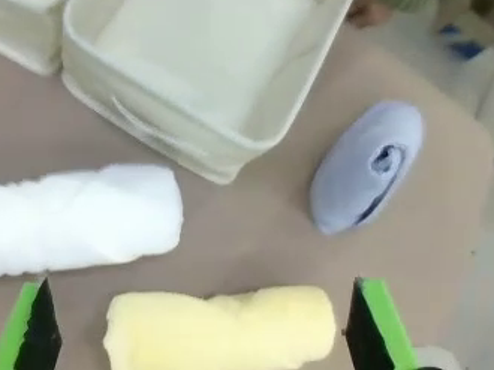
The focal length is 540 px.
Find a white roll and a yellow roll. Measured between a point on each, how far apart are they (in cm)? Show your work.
White roll: at (116, 214), depth ~ 47.7 cm
Yellow roll: at (168, 339), depth ~ 45.8 cm
Offset in the image plane ~ 11.9 cm
Depth offset = 47.7 - 45.8 = 1.9 cm
Total distance = sqrt(offset in the image plane**2 + depth offset**2) = sqrt(11.9**2 + 1.9**2) = 12.1 cm
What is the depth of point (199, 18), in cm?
62.0
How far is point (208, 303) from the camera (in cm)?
49.0
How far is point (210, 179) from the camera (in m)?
0.578
